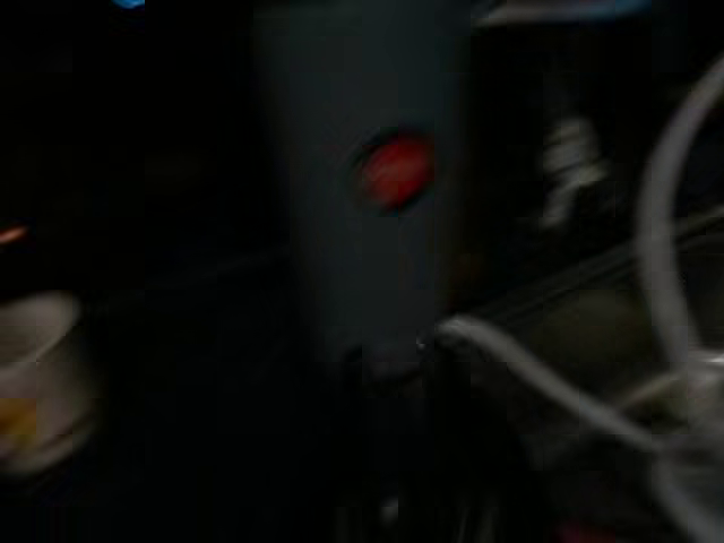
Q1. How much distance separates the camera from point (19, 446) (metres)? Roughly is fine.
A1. 0.28 m

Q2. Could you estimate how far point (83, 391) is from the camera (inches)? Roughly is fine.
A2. 13 in

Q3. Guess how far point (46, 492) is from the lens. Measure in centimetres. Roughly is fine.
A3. 29 cm

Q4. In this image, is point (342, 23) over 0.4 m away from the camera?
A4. no

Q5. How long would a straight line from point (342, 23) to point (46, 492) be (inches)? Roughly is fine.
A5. 13 in

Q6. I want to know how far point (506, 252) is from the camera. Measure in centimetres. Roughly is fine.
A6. 49 cm

